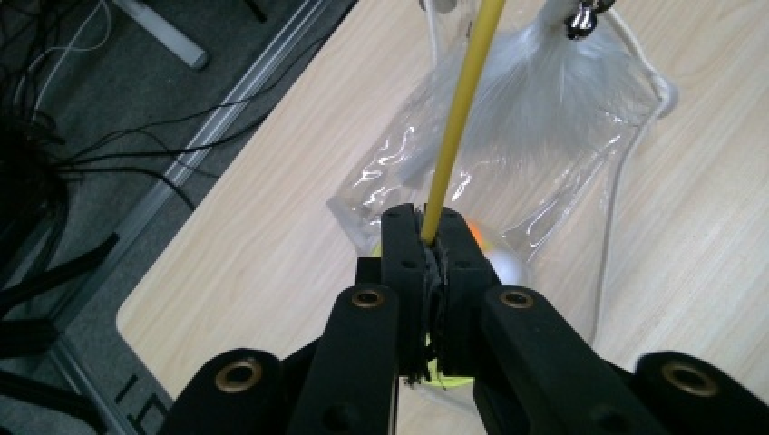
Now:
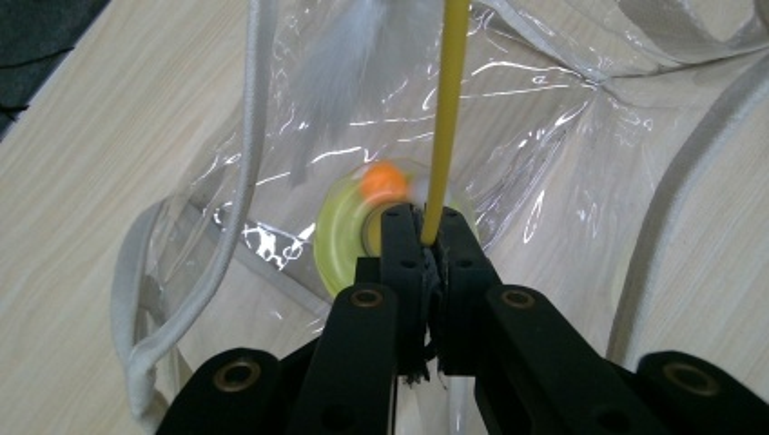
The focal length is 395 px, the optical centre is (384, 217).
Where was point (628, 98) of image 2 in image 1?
[657, 130]
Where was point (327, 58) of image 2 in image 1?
[437, 109]
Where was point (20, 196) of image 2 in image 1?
[240, 197]
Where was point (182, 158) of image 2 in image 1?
[340, 174]
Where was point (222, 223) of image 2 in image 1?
[365, 216]
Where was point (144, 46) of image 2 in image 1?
[318, 104]
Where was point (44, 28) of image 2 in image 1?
[203, 91]
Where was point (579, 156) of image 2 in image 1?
[619, 172]
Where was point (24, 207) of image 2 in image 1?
[242, 204]
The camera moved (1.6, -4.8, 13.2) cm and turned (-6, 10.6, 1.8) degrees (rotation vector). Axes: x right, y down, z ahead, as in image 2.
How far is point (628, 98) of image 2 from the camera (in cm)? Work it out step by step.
In image 1: (657, 130)
Lens distortion: small
Without the rotation = (657, 130) rotated by (6, -10.6, -1.8) degrees = (563, 90)
Disparity in x = 563 - 628 = -65 px
Pixels from centre = 563 - 384 = 179 px
Depth = (focal length * move right - pixels from centre * move ahead) / disparity = (395 * 1.6 - 179 * 13.2) / (-65) = (632 - 2362.8) / (-65) = -1730.8 / (-65) = 26.6 cm
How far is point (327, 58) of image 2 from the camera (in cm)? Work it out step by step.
In image 1: (437, 109)
Lens distortion: small
Without the rotation = (437, 109) rotated by (6, -10.6, -1.8) degrees = (360, 63)
Disparity in x = 360 - 327 = 33 px
Pixels from centre = 360 - 384 = -24 px
Depth = (focal length * move right - pixels from centre * move ahead) / disparity = (395 * 1.6 - (-24) * 13.2) / 33 = (632 - (-316.8)) / 33 = 948.8 / 33 = 28.8 cm
